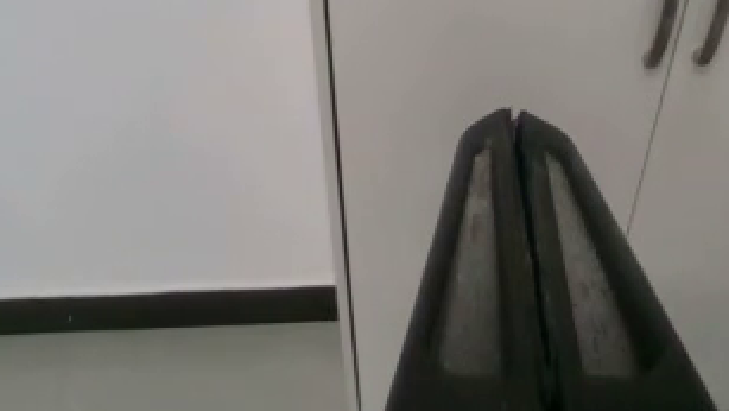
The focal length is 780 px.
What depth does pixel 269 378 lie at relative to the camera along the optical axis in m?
1.174

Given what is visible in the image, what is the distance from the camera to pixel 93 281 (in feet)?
3.868

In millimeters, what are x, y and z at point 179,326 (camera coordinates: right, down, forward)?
(-282, 186, 1237)

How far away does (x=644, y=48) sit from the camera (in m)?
0.561

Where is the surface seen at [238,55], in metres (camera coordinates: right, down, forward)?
(-0.144, -0.176, 0.911)

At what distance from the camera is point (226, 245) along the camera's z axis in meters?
1.135

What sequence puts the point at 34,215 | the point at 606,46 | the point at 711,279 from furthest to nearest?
the point at 34,215 → the point at 711,279 → the point at 606,46

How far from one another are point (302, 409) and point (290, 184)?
33.4 centimetres

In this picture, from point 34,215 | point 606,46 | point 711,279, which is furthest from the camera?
point 34,215

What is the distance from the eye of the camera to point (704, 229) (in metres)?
0.707

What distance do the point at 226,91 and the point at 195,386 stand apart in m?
0.469

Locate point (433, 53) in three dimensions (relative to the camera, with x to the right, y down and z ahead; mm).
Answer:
(50, -110, 550)

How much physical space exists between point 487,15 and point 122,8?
1.624ft

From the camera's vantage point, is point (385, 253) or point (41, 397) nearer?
point (385, 253)

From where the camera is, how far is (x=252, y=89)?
0.944m

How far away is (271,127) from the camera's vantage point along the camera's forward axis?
0.985 meters

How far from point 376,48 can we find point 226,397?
0.757 meters

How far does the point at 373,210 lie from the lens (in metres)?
0.657

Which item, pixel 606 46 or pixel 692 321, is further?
pixel 692 321

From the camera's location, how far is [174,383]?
1179mm

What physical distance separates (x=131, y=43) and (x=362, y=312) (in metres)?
0.417

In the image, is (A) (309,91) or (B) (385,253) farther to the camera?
(A) (309,91)

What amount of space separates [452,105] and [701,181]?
253 millimetres
